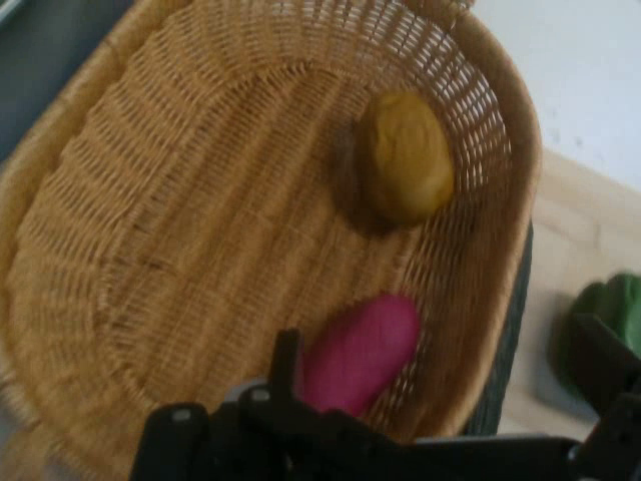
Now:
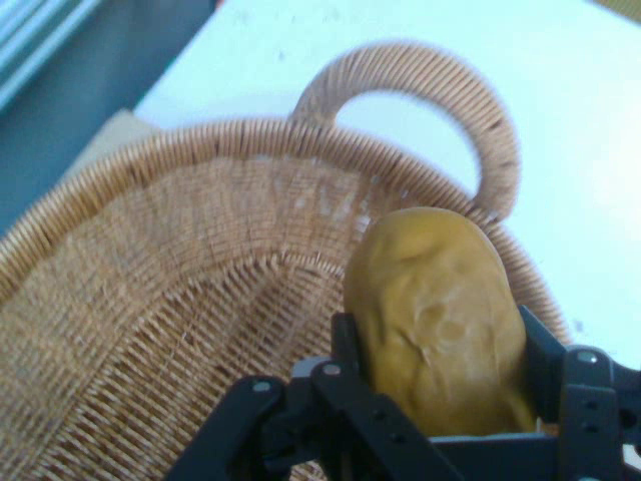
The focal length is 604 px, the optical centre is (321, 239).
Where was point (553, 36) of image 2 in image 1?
out of view
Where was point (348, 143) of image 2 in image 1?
out of view
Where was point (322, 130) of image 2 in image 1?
out of view
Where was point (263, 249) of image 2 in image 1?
[293, 57]
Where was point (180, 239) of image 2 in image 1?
[234, 43]
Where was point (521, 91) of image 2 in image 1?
out of view
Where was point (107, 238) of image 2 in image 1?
[189, 29]
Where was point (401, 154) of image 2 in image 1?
out of view
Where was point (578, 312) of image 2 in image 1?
hidden
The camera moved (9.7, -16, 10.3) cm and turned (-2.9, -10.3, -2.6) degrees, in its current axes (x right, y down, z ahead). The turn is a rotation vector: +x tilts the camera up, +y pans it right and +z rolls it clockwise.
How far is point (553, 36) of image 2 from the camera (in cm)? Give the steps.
Same point in image 1: out of view, so can't triangulate
Estimated depth ≈ 40.5 cm
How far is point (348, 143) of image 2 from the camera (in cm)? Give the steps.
Same point in image 1: out of view, so can't triangulate
Estimated depth ≈ 29.5 cm
